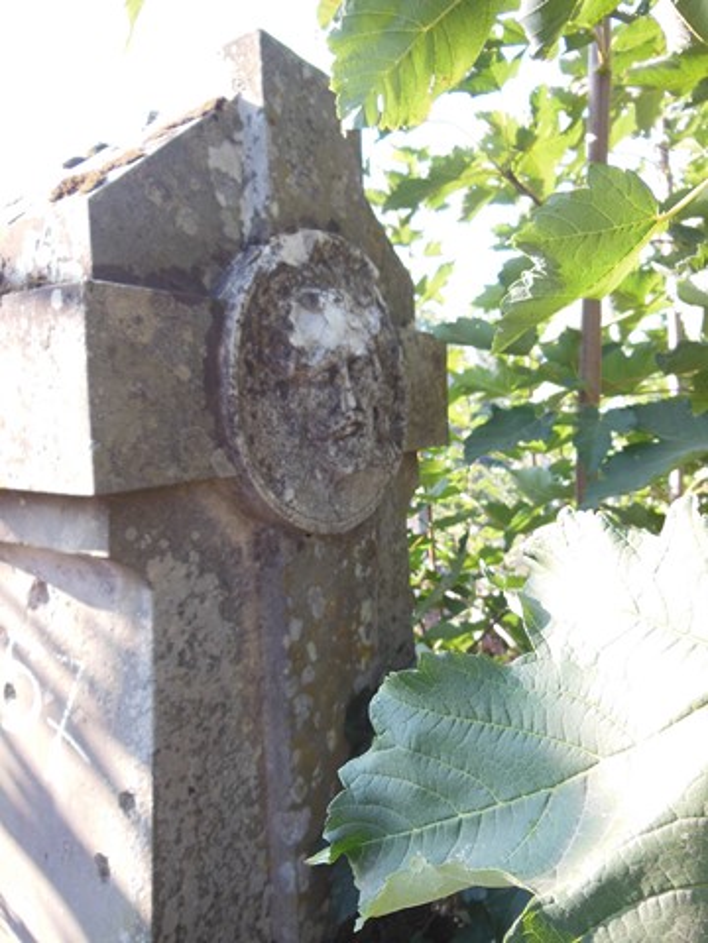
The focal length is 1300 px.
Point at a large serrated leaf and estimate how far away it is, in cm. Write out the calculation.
Location: (581, 246)
Opposite edges: (494, 348), (644, 183)
Apparent span = √((644 − 494)² + (348 − 183)²) = 223 px
Physical span ≈ 13.5 cm
Distance = focal length × physical span / apparent span = 1300 × 13.5 / 223 = 78.7 cm
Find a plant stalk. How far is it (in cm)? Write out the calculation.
Location: (592, 305)
Opposite edges: (581, 501), (608, 18)
Apparent span = √((608 − 581)² + (501 − 18)²) = 484 px
Physical span ≈ 47.9 cm
Distance = focal length × physical span / apparent span = 1300 × 47.9 / 484 = 128.7 cm
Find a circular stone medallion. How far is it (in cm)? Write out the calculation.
Location: (309, 380)
Opposite edges: (294, 234), (325, 533)
Apparent span = √((325 − 294)² + (533 − 234)²) = 301 px
Physical span ≈ 26.0 cm
Distance = focal length × physical span / apparent span = 1300 × 26.0 / 301 = 112.3 cm
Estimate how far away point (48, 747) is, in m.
1.096
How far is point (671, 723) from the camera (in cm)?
65.9
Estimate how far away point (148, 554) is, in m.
1.020
